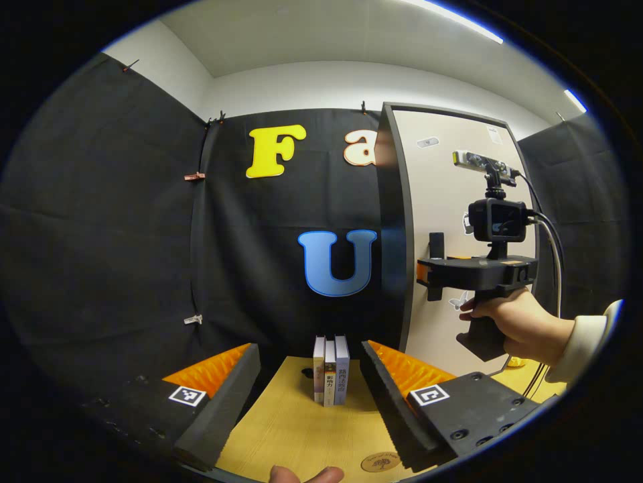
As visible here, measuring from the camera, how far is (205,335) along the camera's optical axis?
0.835 metres

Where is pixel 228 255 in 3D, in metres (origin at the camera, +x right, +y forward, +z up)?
(-0.412, 0.888, -0.072)

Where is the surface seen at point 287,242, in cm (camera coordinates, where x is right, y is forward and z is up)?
(-14.2, 89.3, -0.5)

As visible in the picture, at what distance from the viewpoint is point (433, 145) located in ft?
1.294

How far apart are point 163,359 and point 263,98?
1.545 meters

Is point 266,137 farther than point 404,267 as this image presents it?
Yes

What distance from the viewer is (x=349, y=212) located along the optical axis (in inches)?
35.19

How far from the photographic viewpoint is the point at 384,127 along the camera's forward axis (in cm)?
47.4

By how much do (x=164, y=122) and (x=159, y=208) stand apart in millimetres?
445

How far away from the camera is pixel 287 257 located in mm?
891

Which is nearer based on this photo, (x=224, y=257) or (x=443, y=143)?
(x=443, y=143)

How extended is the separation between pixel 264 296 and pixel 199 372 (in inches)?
33.07

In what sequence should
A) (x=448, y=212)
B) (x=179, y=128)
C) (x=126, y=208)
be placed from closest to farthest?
(x=448, y=212) < (x=126, y=208) < (x=179, y=128)

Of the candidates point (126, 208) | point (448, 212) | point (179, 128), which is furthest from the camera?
point (179, 128)

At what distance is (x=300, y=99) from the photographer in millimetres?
949

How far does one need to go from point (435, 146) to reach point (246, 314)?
1.004m

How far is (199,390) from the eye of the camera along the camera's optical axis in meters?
0.069

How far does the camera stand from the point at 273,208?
0.899 metres

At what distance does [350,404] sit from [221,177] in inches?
46.87

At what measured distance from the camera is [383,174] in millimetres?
600

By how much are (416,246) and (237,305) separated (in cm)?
81.9

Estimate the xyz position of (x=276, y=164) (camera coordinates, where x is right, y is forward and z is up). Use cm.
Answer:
(-20.3, 91.1, 40.5)

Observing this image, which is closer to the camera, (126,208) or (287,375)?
(126,208)
